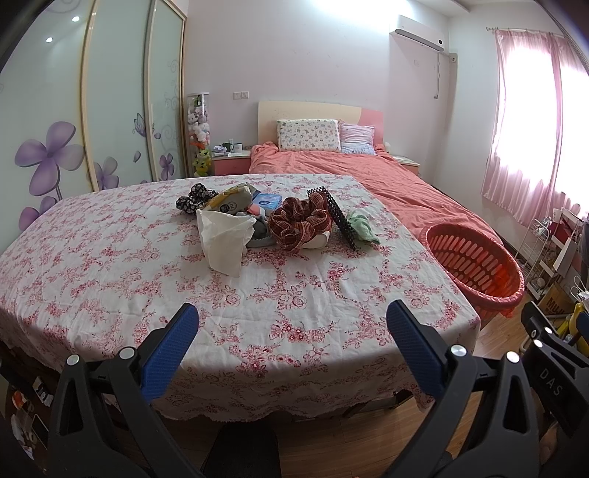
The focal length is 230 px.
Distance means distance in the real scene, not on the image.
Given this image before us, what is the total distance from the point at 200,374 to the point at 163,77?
2395 millimetres

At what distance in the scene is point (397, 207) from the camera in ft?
3.764

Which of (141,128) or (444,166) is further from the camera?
(444,166)

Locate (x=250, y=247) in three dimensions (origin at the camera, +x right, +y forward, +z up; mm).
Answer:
(-66, 340, -12)

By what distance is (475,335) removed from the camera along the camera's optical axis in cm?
21.9

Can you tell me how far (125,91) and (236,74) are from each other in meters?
1.381

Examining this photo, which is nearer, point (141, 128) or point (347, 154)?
point (141, 128)

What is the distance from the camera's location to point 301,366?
0.185 m

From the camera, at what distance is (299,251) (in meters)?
0.335

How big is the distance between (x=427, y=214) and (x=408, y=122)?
7.139 feet

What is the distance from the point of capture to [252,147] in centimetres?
221.1

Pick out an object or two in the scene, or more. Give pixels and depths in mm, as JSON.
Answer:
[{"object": "plaid scrunchie", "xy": [299, 222], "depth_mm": 322}, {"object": "black perforated strip", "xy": [340, 217], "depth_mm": 356}, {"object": "black patterned scrunchie", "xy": [193, 198], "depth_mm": 417}, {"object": "crumpled white tissue", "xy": [225, 242], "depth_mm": 282}, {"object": "yellow-grey packet", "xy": [232, 198], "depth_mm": 341}, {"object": "green cloth", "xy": [362, 225], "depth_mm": 341}]

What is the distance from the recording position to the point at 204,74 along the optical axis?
190.9 cm

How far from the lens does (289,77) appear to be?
208.5 centimetres

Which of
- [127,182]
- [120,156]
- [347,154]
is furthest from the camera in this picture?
[347,154]

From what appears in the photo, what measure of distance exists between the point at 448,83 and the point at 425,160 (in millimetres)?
1356

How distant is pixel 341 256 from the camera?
0.330m

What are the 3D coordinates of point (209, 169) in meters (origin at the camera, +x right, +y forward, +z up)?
(-0.940, 2.320, 0.786)
